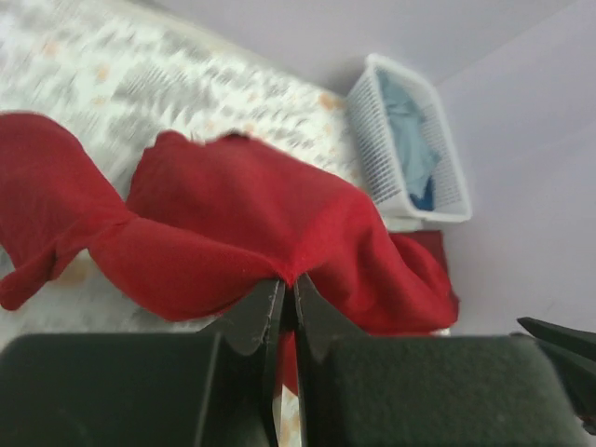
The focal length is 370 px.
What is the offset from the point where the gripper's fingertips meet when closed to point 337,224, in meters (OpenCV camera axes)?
(0.028, -0.019, 0.057)

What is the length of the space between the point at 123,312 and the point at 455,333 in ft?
2.413

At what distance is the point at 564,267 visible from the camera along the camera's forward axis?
0.691 m

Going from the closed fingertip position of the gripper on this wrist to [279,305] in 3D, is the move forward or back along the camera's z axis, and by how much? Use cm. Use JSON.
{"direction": "back", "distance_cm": 4.6}

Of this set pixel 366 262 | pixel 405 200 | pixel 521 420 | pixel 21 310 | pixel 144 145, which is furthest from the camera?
pixel 405 200

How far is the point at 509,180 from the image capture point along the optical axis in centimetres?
76.2

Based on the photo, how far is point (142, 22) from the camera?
1.733ft

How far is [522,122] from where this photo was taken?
2.439ft

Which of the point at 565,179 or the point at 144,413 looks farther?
the point at 565,179

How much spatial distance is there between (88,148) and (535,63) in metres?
0.824

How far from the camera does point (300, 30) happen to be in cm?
64.6

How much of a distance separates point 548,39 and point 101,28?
2.619 ft

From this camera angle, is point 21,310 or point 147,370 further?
point 21,310

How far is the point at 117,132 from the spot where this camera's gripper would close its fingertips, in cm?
39.8

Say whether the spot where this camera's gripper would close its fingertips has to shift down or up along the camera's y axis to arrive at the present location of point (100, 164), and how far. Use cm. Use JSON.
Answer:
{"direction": "up", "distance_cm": 9.2}

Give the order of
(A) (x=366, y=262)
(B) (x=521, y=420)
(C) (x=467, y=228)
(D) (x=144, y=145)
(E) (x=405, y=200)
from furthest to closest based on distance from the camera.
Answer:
(C) (x=467, y=228) > (E) (x=405, y=200) > (D) (x=144, y=145) > (A) (x=366, y=262) > (B) (x=521, y=420)

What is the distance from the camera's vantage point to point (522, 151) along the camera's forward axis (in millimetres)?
745

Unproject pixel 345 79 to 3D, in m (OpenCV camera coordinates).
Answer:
(0.121, -0.323, 0.797)

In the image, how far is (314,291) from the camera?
0.108 meters

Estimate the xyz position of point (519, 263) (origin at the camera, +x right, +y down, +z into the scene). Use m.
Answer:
(0.472, 0.075, 0.747)

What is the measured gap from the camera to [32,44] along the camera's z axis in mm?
421

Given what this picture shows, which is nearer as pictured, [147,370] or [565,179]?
[147,370]

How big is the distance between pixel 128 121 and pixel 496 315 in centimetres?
79.2

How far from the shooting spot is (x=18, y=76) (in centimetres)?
40.1

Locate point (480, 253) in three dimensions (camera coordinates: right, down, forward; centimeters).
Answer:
(42.2, 5.9, 80.3)

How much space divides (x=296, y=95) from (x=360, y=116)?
0.145 meters

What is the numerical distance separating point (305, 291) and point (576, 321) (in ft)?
2.611
